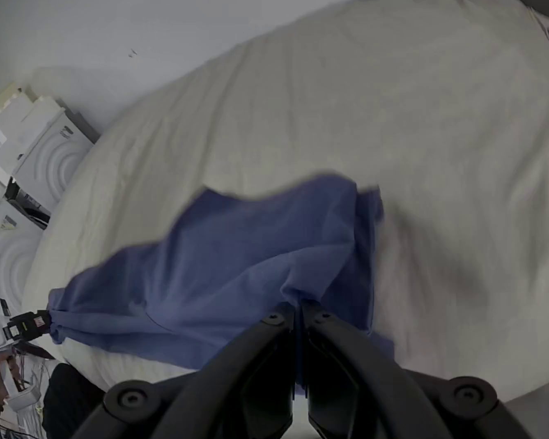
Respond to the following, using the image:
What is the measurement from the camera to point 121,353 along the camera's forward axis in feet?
0.830

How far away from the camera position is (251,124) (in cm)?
35.0

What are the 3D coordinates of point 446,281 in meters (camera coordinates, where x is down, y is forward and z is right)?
(0.048, 0.137, 0.124)

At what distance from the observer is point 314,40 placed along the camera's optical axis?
461 mm

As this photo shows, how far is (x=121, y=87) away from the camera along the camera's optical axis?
1035 millimetres

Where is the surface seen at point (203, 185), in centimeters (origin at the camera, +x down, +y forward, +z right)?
(-4.7, 31.9, -10.0)

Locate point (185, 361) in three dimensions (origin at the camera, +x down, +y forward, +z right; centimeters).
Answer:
(14.7, 20.7, -9.5)

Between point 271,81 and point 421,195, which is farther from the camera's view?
point 271,81

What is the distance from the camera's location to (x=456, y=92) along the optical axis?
0.683ft

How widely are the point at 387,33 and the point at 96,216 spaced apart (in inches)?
30.71

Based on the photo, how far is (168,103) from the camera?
2.191ft

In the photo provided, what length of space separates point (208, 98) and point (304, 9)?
747 mm

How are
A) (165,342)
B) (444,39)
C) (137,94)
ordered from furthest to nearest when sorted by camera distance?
(137,94) > (444,39) > (165,342)

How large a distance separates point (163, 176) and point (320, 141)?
285 millimetres

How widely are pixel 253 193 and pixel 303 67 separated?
30.4cm

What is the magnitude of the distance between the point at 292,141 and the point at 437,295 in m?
0.238

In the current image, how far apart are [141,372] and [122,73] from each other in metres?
1.416

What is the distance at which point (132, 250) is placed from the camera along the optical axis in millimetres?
302

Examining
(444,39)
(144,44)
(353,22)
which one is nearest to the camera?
(444,39)

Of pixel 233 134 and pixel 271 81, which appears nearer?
pixel 233 134

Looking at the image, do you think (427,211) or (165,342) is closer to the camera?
(427,211)

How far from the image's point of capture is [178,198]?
1.090 ft

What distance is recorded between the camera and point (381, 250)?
0.173 metres
